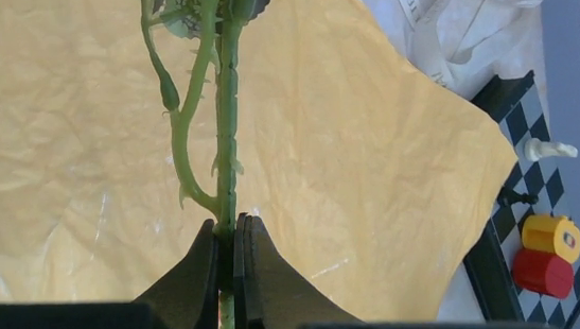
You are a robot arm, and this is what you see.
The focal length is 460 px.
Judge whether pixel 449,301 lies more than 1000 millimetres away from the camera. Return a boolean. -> false
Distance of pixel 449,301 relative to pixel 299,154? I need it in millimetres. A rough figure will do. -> 256
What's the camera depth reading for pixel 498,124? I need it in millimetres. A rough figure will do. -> 477
